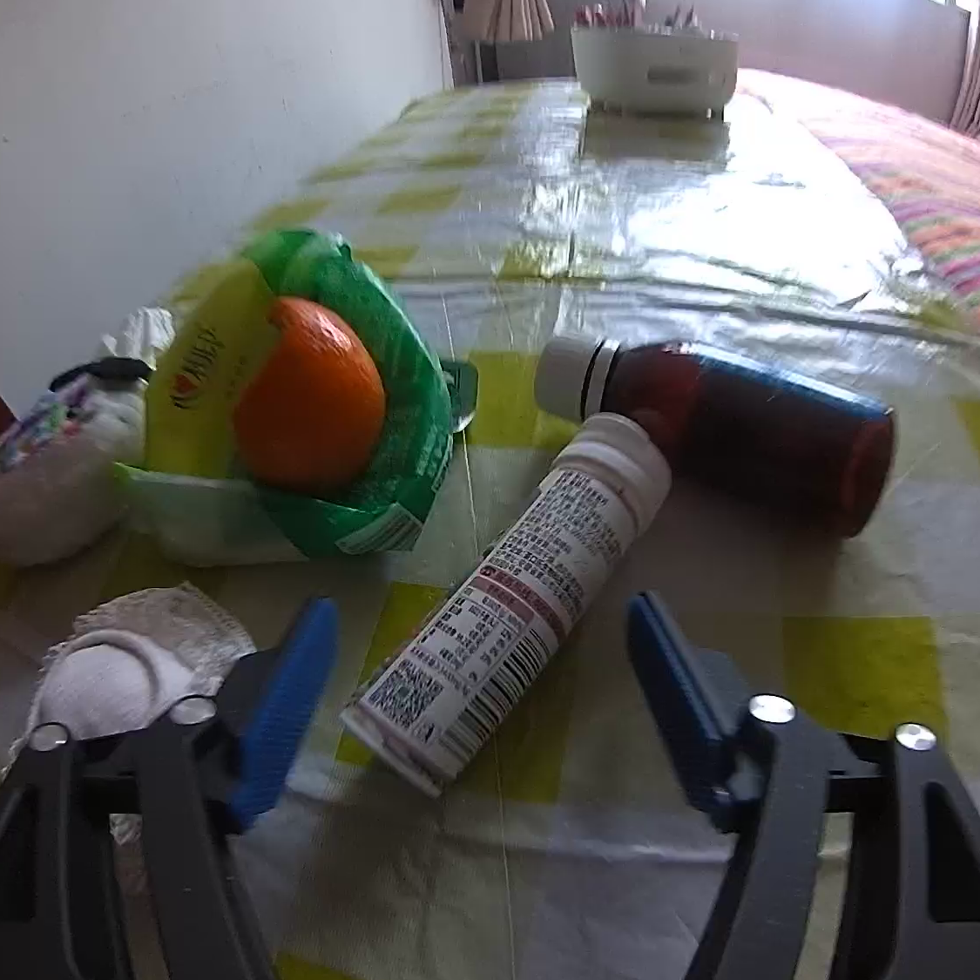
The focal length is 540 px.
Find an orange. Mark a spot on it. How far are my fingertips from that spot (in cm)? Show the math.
Where the fingertips would meet: pixel (484, 620), depth ≈ 12.9 cm
Orange: pixel (312, 407), depth ≈ 13.5 cm
Ahead = object depth - fingertip depth = 13.5 - 12.9 = 0.6 cm
Right of the fingertips ≈ -4.5 cm
Down from the fingertips ≈ -5.3 cm
Total distance = √(ahead² + right² + down²) = √(0.6² + (-4.5)² + (-5.3)²) = 7.0 cm
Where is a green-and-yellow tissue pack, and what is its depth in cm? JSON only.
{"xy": [193, 416], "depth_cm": 15.8}
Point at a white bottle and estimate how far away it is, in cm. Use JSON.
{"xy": [503, 607], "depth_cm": 11.1}
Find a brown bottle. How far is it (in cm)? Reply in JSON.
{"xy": [765, 433], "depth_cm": 12.5}
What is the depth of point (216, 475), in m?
0.153
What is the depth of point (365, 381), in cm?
14.3
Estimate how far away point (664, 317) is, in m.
0.225
